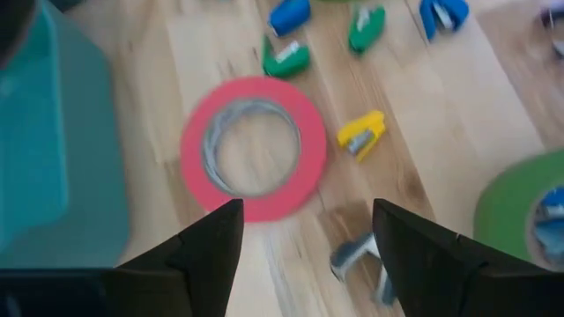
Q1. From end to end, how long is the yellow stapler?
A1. My estimate is 37 mm.

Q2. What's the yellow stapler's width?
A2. It's about 24 mm across.

